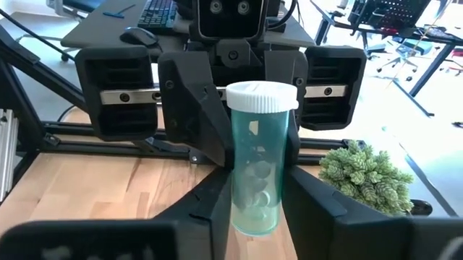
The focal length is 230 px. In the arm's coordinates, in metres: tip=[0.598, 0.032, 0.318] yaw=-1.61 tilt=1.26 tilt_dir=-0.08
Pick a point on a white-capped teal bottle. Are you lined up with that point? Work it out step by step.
White-capped teal bottle: pixel (261, 100)
Going straight down, the gripper lands at: (258, 169)
Error right in the picture ≈ -0.006 m
Error up in the picture ≈ 0.003 m
Picture right, in the arm's axes = (cos(yaw), sin(yaw)) = (cos(-1.61), sin(-1.61)) = (-0.039, -0.999)
Picture up, in the arm's axes = (-sin(yaw), cos(yaw)) = (0.999, -0.039)
Move = error right × picture right + error up × picture up = -0.006 × (-0.039, -0.999) + 0.003 × (0.999, -0.039) = (0.003, 0.006) m
New position = tip + move = (0.598, 0.032) + (0.003, 0.006) = (0.601, 0.038) m
Distance to move = √(0.003² + 0.006²) = 0.007 m
Lined up (within 0.02 m)? 0.007 < 0.02, so yes
